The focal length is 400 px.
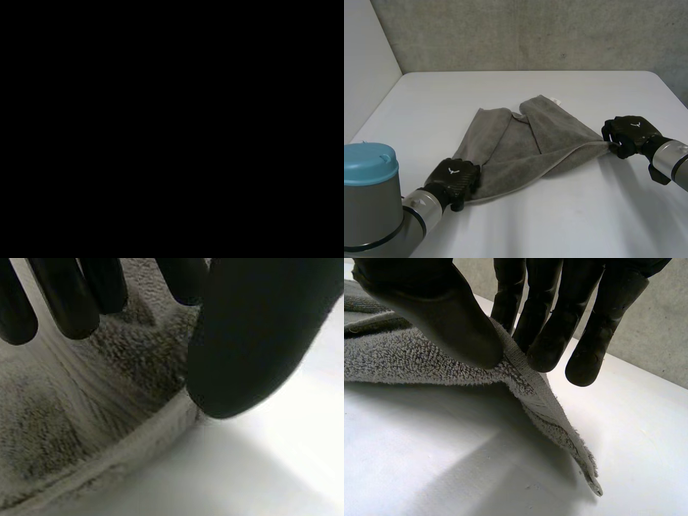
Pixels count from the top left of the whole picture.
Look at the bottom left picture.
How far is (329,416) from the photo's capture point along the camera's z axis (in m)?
0.192

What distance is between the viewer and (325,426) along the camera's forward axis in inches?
7.44

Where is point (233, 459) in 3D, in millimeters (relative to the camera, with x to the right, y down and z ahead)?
(27, 32, 184)

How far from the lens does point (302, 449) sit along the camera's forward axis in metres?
0.184

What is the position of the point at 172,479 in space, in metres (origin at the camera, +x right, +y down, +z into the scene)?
(0.000, 0.041, 0.182)

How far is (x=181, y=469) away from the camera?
0.184 meters

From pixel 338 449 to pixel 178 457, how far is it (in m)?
0.070

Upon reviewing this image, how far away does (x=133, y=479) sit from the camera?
18.1cm

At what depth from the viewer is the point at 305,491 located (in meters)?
0.173

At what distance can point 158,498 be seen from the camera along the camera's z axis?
0.178 metres

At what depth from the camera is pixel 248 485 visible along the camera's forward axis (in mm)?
177
